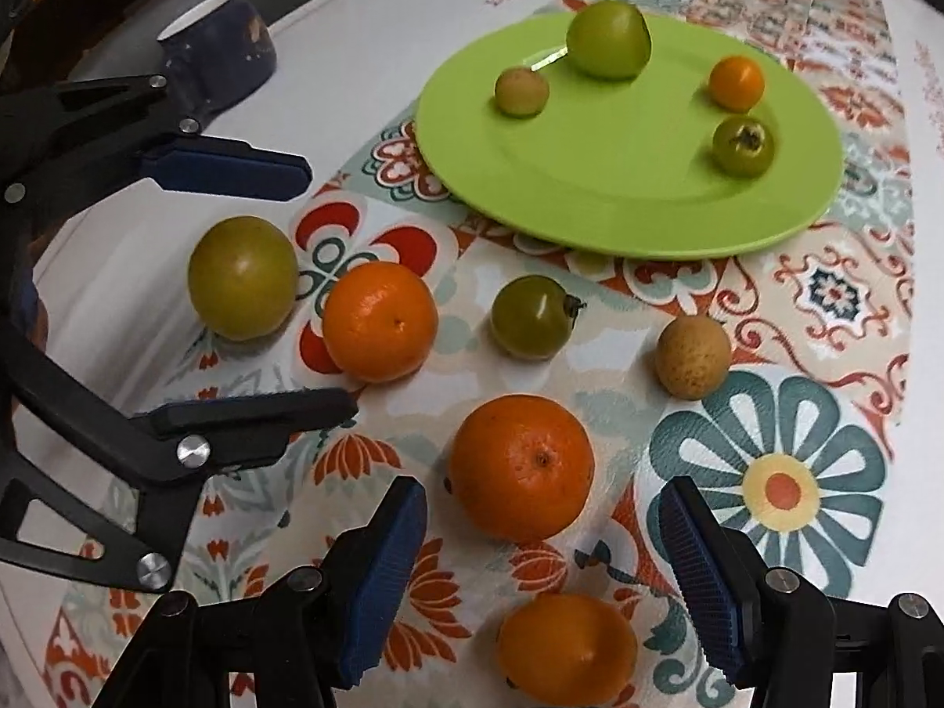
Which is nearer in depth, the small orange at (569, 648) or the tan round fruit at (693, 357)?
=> small orange
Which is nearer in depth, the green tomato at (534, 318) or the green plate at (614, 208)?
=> green tomato
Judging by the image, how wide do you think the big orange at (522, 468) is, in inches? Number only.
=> 1.5
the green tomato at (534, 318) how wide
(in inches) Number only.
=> 1.1
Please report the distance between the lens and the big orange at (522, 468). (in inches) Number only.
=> 4.8
